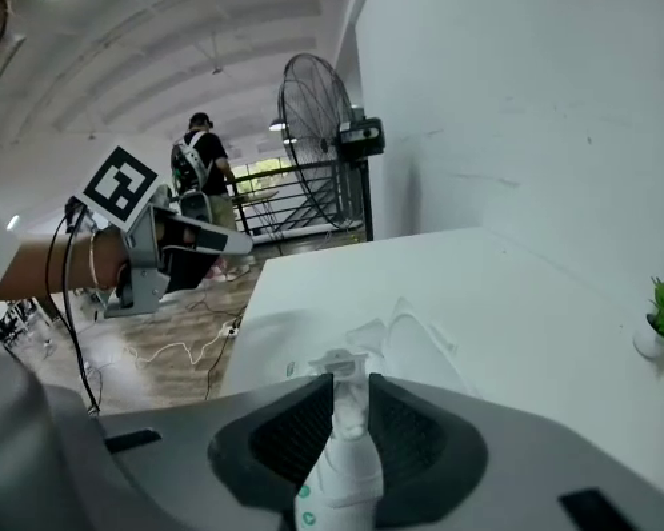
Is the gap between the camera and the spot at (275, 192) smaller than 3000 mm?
Yes.
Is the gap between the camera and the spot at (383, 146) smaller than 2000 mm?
Yes.
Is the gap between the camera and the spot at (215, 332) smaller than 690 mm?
No.
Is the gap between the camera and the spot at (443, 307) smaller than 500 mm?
Yes.
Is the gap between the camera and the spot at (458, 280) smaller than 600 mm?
Yes.
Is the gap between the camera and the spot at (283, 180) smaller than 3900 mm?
Yes.
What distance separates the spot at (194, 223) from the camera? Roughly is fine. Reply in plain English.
The estimated depth of the spot at (194, 223) from the camera is 199 mm.
